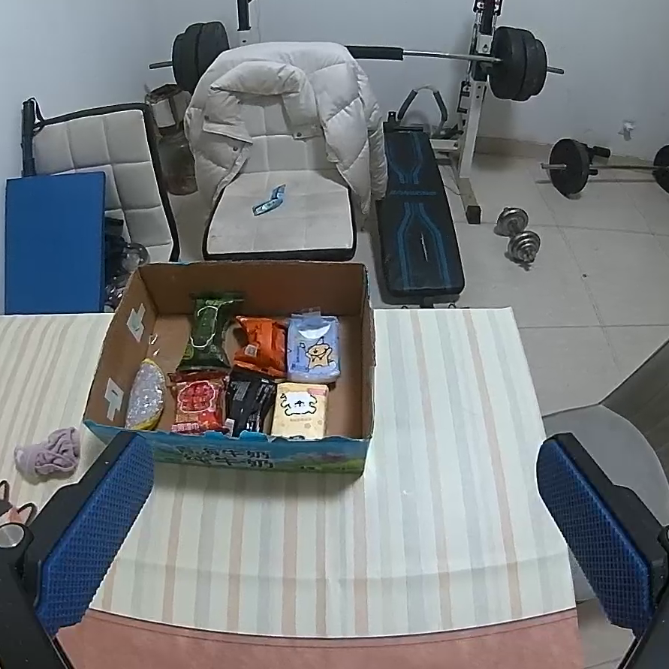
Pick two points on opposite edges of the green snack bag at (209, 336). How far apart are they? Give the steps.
Real size ≈ 11.2 cm
Opposite edges: (203, 368), (218, 292)
Apparent size = √((218 - 203)² + (368 - 292)²) = 77 px
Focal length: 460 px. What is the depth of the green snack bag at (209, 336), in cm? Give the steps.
Depth = focal length × real size / apparent size = 460 × 11.2 / 77 = 66.9 cm
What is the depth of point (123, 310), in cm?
59.1
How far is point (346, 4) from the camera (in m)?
1.699
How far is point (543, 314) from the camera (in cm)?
165.8
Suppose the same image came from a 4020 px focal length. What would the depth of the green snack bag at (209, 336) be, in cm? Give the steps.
Depth = focal length × real size / apparent size = 4020 × 11.2 / 77 = 584.7 cm
